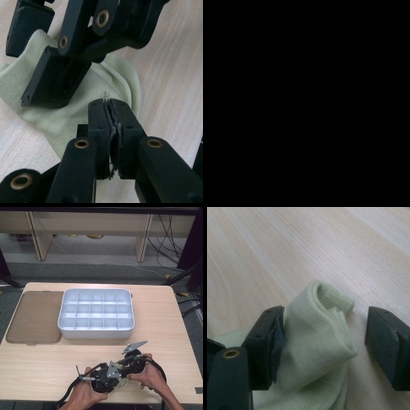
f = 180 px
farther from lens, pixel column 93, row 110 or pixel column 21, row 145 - pixel column 21, row 145
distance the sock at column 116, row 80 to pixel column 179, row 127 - 5 centimeters
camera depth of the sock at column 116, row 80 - 12 centimeters
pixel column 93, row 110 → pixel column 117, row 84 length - 4 centimeters
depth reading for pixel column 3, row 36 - 15 centimeters
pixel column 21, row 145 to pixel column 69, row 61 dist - 7 centimeters
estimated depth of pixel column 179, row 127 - 13 centimeters
